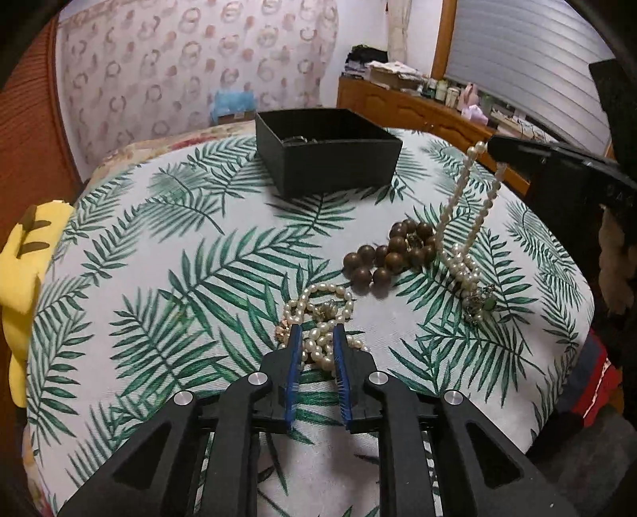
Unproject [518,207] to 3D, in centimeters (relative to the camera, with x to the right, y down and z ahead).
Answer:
(32.7, -10.3, 29.0)

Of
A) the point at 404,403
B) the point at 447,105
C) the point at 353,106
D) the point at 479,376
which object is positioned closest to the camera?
the point at 404,403

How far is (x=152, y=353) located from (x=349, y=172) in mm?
225

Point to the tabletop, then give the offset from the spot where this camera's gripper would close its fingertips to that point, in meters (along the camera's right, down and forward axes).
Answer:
(167, 254), offset (-0.122, -0.048, 0.041)

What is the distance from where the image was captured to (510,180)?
895mm

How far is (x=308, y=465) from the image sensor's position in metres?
0.09

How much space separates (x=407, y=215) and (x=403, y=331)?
0.13m

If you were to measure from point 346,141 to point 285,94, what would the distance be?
2066mm

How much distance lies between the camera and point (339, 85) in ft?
5.92

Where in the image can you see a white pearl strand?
(462,270)

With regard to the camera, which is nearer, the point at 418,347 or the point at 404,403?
the point at 404,403

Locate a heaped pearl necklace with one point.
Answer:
(318, 315)

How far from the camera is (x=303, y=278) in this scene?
0.553ft

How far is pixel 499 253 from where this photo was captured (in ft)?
0.69

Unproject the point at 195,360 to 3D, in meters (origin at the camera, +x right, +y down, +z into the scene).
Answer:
(-0.072, 0.052, 0.124)

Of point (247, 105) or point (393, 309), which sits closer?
point (393, 309)

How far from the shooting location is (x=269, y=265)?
0.567 ft

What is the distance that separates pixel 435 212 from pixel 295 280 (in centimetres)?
17.2

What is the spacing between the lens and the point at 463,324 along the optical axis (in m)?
0.15

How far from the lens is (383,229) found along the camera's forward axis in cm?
21.0
